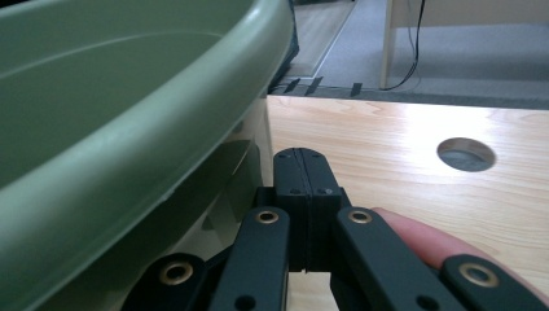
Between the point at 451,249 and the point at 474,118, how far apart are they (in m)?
0.311

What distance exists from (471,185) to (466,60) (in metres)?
1.799

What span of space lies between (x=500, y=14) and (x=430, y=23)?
0.253 meters

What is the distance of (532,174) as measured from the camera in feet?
0.810

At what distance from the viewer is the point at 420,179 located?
0.872ft

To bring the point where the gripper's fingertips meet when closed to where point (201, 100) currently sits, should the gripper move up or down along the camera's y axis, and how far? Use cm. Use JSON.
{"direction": "up", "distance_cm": 1.8}

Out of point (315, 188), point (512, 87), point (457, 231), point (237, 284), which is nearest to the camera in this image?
point (237, 284)

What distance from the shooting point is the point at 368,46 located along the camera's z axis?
6.604 ft

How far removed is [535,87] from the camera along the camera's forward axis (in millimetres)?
1364

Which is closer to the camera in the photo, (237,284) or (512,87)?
(237,284)

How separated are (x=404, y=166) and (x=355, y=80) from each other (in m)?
1.531

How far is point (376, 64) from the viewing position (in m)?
1.798

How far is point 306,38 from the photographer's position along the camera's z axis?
2.309 metres

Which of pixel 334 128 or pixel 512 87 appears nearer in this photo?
pixel 334 128

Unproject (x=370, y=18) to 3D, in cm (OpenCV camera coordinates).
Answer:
(83.4, -117.0, 239.7)

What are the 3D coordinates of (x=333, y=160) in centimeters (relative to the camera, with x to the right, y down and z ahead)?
(6.5, 0.5, 30.6)

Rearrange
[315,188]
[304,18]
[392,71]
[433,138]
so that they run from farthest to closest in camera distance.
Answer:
[304,18] → [392,71] → [433,138] → [315,188]

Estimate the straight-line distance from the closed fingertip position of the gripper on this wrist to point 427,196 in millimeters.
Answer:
192

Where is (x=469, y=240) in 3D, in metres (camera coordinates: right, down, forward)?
(0.151, 0.066, 0.215)

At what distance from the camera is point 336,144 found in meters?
0.324

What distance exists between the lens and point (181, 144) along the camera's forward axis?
0.231ft

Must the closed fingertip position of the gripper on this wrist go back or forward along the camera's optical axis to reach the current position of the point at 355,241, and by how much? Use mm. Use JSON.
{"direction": "back", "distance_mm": 49}

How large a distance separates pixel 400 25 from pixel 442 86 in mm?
433

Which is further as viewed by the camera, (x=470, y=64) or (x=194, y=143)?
(x=470, y=64)

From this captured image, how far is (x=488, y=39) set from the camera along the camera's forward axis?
69.81 inches

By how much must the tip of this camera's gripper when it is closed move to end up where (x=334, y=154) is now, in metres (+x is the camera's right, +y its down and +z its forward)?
(0.059, -0.007, 0.199)

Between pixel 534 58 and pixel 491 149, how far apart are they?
1.821 metres
